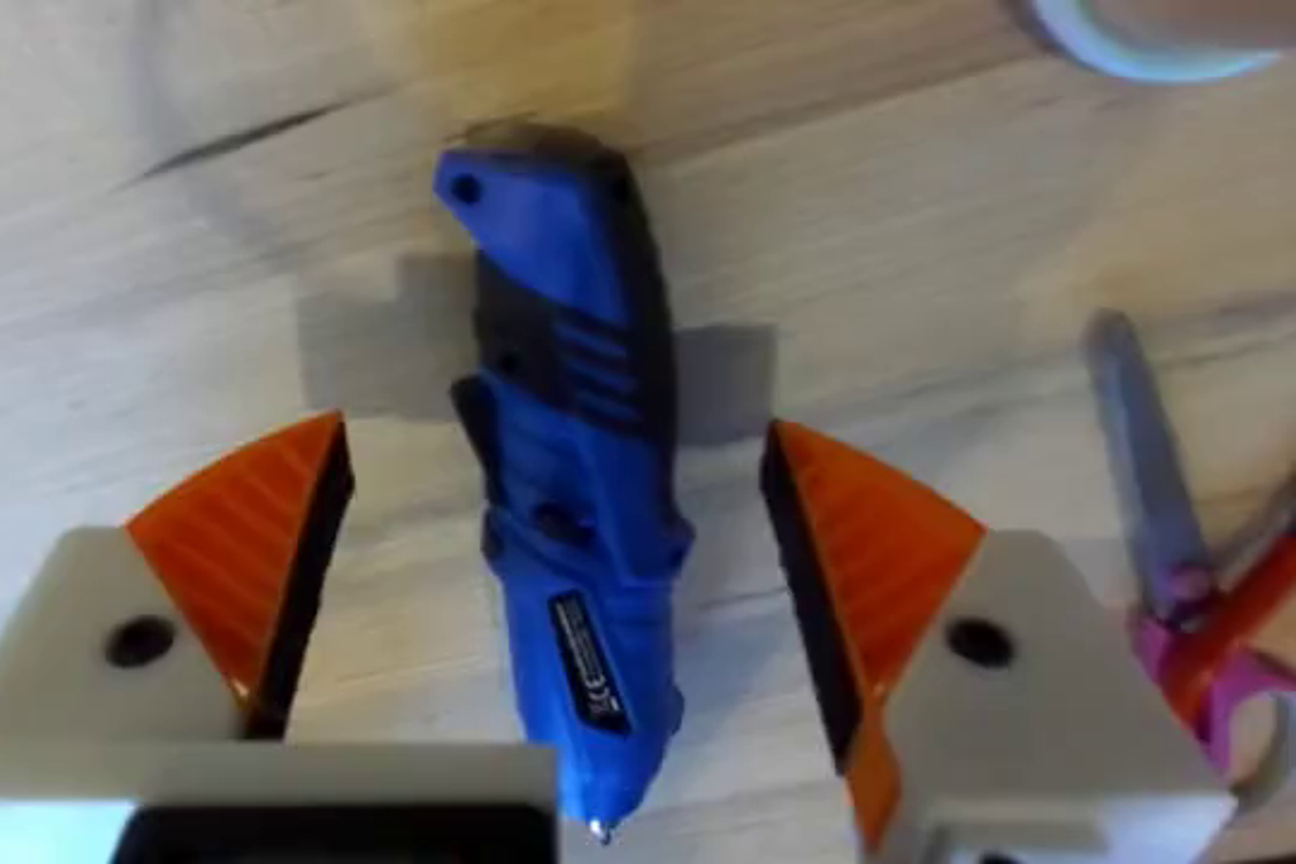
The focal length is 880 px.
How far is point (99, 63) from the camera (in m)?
0.211
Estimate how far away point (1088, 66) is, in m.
0.212
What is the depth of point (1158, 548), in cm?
26.6
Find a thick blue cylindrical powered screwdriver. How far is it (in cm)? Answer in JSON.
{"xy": [565, 481], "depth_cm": 21.7}
